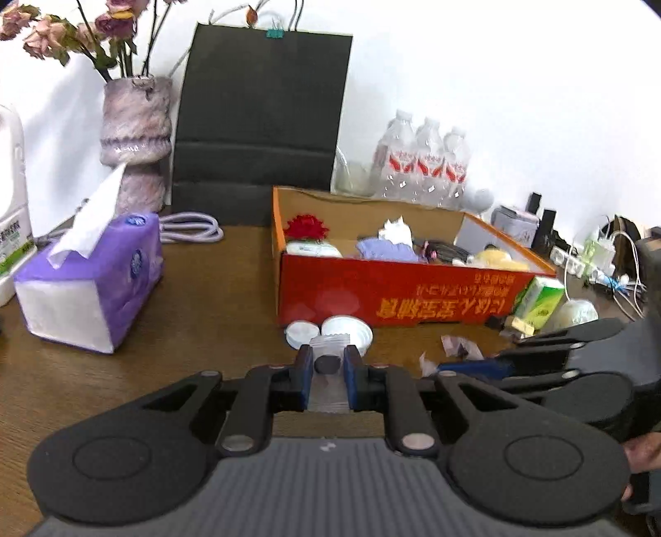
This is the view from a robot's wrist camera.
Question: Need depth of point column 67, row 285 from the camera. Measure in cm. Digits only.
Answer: 15.4

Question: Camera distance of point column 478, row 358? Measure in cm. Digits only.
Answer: 25.1

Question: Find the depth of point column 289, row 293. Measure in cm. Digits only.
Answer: 24.1

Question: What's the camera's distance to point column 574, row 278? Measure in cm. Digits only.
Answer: 51.8

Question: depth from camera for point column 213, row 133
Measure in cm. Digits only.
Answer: 39.4

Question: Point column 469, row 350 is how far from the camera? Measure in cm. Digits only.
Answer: 25.5

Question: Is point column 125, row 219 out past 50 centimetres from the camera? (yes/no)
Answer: No.

